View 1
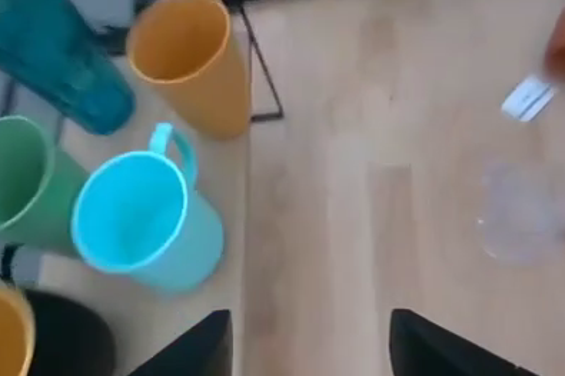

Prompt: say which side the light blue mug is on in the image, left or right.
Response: left

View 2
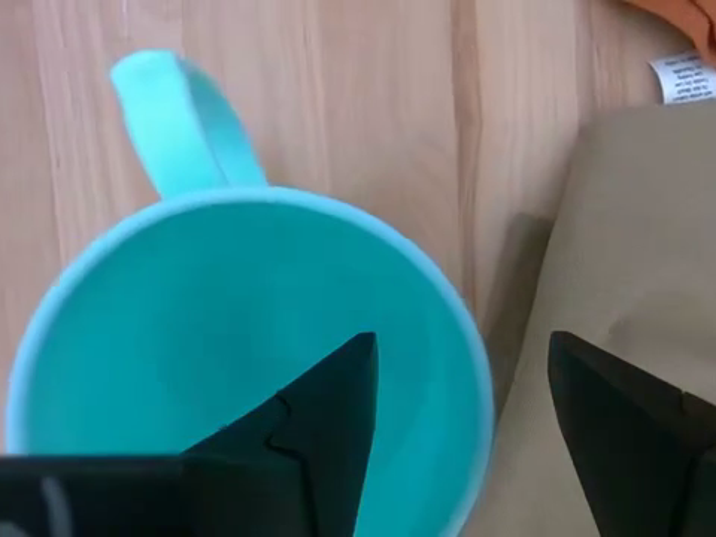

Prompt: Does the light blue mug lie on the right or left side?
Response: left

